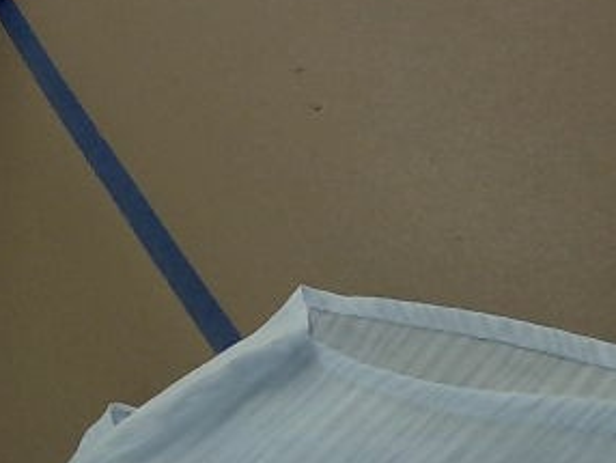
**point column 360, row 216 or point column 502, row 433 nearer to camera**
Point column 502, row 433 is nearer.

**Looking at this photo, what's the depth of point column 143, row 436?**
Point column 143, row 436 sits about 302 millimetres away.

**Now find how far point column 306, row 393 is from point column 360, row 216.**
Straight line: 67 millimetres.

**How far is point column 306, row 393 from me, looking through this camera?**
Its depth is about 295 millimetres.

**What's the depth of point column 455, row 235 in this frame?**
Depth: 316 millimetres.

**From point column 502, row 433, how far is point column 548, row 119?**
Estimated: 111 millimetres.

